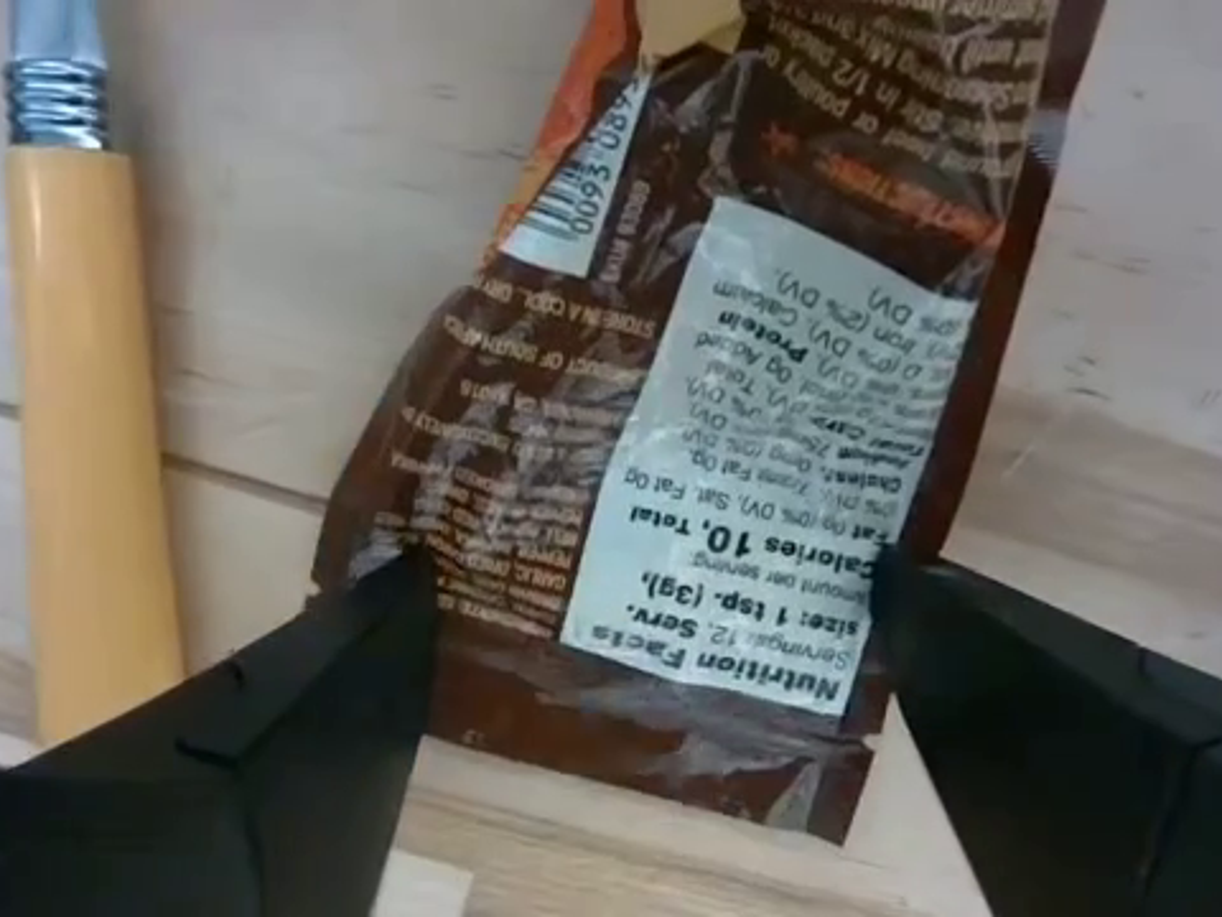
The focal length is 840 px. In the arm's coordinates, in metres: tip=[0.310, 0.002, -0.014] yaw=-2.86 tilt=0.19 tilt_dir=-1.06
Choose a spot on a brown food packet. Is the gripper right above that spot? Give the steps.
Brown food packet: pixel (754, 434)
Where the gripper would land: (677, 598)
Error right in the image ≈ 0.009 m
Error up in the image ≈ 0.022 m
Image right, in the arm's axes = (cos(yaw), sin(yaw)) = (cos(-2.86), sin(-2.86)) = (-0.961, -0.278)
Image up, in the arm's axes = (-sin(yaw), cos(yaw)) = (0.278, -0.961)
Move = error right × image right + error up × image up = 0.009 × (-0.961, -0.278) + 0.022 × (0.278, -0.961) = (-0.003, -0.024) m
New position = tip + move = (0.310, 0.002) + (-0.003, -0.024) = (0.307, -0.022) m
Length of the move = √((-0.003)² + (-0.024)²) = 0.024 m
Lined up (within 0.02 m)? 0.024 ≥ 0.02, so no
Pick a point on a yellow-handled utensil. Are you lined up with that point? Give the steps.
Yellow-handled utensil: pixel (95, 434)
Where the gripper would land: (677, 598)
Error right in the image ≈ -0.068 m
Error up in the image ≈ 0.023 m
Image right, in the arm's axes = (cos(yaw), sin(yaw)) = (cos(-2.86), sin(-2.86)) = (-0.961, -0.278)
Image up, in the arm's axes = (-sin(yaw), cos(yaw)) = (0.278, -0.961)
Move = error right × image right + error up × image up = -0.068 × (-0.961, -0.278) + 0.023 × (0.278, -0.961) = (0.072, -0.003) m
New position = tip + move = (0.310, 0.002) + (0.072, -0.003) = (0.382, -0.001) m
Length of the move = √(0.072² + (-0.003)²) = 0.072 m
Lined up (within 0.02 m)? 0.072 ≥ 0.02, so no
